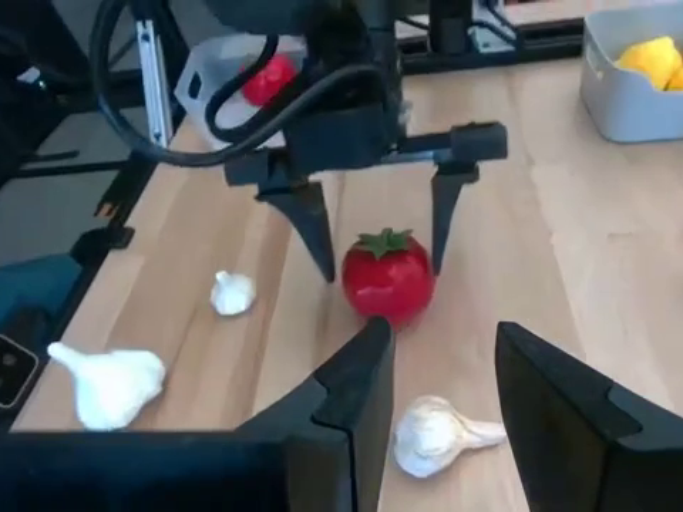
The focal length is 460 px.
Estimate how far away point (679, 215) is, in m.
0.397
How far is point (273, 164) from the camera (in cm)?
29.6
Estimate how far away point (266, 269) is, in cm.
41.0
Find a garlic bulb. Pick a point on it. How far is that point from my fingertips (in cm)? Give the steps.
Where the fingertips would meet: pixel (451, 337), depth: about 10.9 cm
Garlic bulb: pixel (434, 433), depth: about 26.0 cm
Forward = object depth - fingertip depth = 26.0 - 10.9 = 15.1 cm
Right of the fingertips: about 0.5 cm
Down from the fingertips: about 7.9 cm
Straight-line distance = sqrt(forward^2 + right^2 + down^2) = sqrt(15.1^2 + 0.5^2 + 7.9^2) = 17.0 cm
